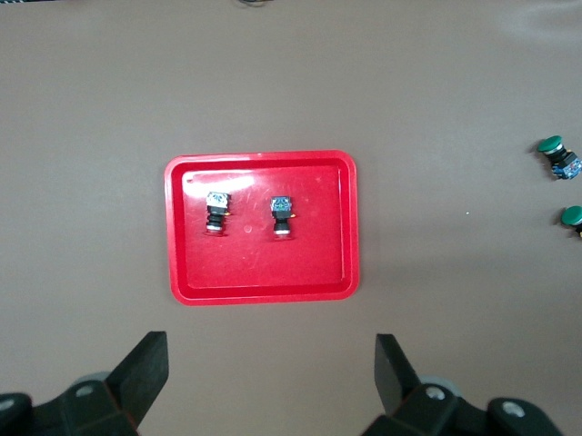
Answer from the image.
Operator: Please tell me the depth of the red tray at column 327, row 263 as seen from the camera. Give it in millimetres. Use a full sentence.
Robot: In camera coordinates, the red tray at column 327, row 263 has a depth of 652 mm.
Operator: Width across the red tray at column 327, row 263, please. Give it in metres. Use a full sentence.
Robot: The red tray at column 327, row 263 measures 0.335 m across.
